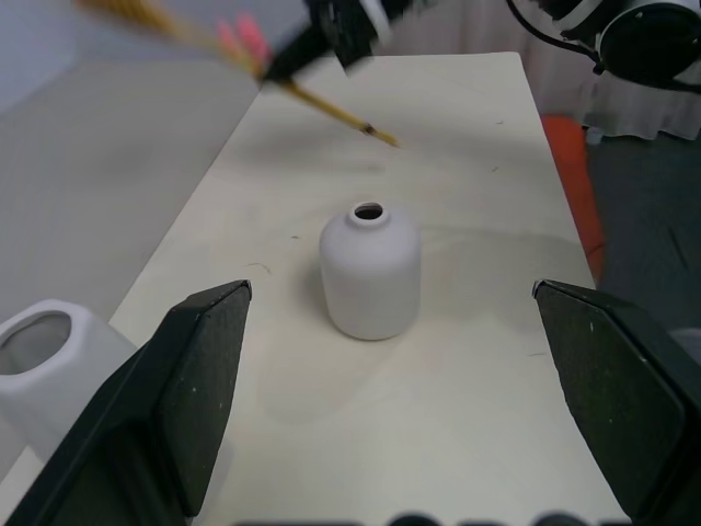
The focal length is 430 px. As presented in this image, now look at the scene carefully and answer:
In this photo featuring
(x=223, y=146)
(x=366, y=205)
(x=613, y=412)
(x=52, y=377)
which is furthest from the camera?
(x=223, y=146)

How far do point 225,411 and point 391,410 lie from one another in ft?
0.654

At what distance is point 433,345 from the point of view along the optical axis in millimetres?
297

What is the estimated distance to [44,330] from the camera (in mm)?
164

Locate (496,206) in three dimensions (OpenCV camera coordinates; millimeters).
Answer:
(134, -54, 395)

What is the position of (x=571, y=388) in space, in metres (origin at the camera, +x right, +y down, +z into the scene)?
(0.046, 0.025, 0.088)

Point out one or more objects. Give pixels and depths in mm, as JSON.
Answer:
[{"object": "short rounded white vase", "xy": [370, 271], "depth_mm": 256}]

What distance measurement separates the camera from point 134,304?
34.4cm

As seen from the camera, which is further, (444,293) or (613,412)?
(444,293)

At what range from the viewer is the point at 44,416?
15.0 centimetres

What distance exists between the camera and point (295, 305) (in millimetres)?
329

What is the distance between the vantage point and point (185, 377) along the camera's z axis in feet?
0.216

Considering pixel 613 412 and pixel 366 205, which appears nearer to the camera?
pixel 613 412

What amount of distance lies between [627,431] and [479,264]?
0.926ft

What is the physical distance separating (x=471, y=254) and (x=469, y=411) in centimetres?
13.6

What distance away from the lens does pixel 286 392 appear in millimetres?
281

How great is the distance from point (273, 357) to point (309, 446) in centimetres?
6.9

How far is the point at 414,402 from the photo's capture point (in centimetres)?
27.0
